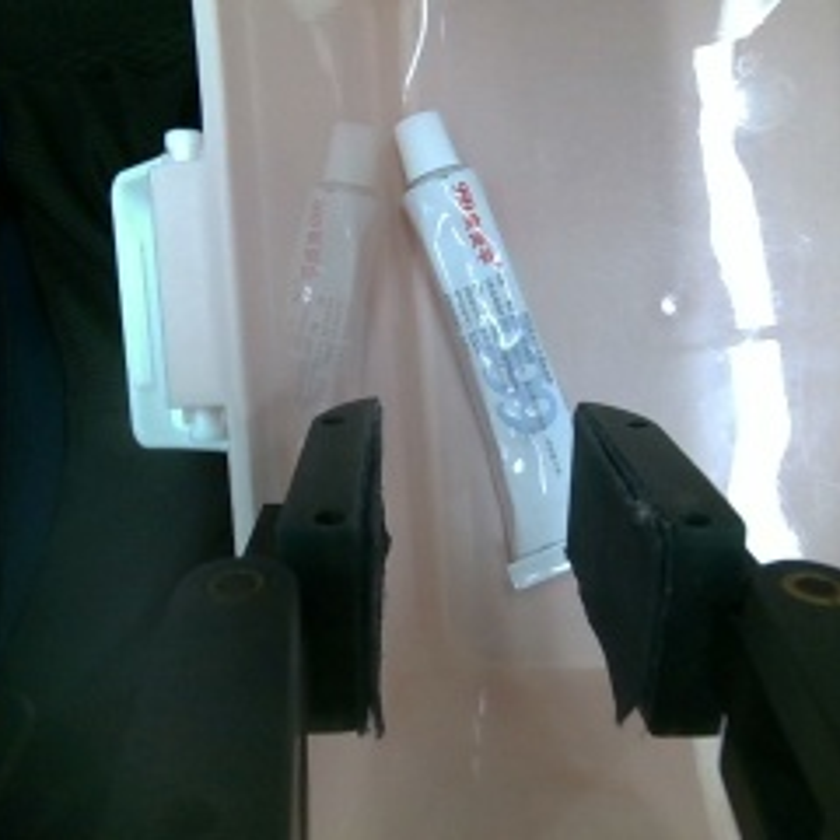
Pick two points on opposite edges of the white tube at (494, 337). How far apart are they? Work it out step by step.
Actual size ≈ 12.7 cm
Opposite edges: (432, 112), (560, 570)
Size in pixels = √((560 - 432)² + (570 - 112)²) = 476 px
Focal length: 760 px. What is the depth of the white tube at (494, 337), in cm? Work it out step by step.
Distance = focal length × actual size / size in pixels = 760 × 12.7 / 476 = 20.3 cm
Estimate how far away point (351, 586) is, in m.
0.077
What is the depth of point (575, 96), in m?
0.210
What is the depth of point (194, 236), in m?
0.098
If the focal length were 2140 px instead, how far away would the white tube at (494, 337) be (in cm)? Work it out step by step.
Distance = focal length × actual size / size in pixels = 2140 × 12.7 / 476 = 57.1 cm
